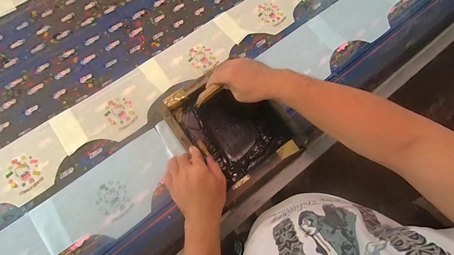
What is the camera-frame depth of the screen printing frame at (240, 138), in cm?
52.6
